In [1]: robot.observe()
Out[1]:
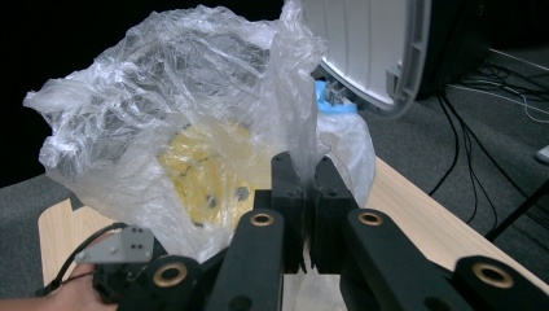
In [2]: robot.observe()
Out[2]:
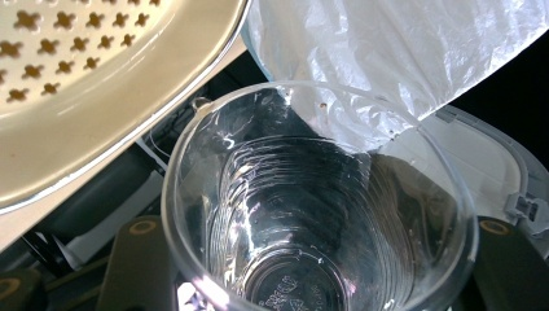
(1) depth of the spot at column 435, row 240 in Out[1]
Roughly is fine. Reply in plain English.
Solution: I'd estimate 0.4 m.
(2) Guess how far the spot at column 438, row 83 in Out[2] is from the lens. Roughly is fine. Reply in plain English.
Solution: Maybe 0.2 m.
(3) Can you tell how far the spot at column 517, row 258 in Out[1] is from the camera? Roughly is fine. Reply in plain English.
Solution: That's 1.0 m.
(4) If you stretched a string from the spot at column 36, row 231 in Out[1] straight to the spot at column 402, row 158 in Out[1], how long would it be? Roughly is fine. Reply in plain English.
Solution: Close to 1.7 m.
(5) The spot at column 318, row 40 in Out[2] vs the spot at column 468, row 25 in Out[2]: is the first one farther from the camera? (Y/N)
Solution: Y.
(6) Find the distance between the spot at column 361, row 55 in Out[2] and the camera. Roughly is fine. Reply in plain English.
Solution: The spot at column 361, row 55 in Out[2] sits about 0.2 m away.
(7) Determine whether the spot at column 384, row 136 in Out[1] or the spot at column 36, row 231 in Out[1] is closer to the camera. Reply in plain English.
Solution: Going with the spot at column 36, row 231 in Out[1].
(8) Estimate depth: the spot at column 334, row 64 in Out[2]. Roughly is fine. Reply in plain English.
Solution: About 0.2 m from the camera.
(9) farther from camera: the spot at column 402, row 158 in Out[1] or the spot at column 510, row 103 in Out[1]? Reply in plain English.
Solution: It's the spot at column 510, row 103 in Out[1].
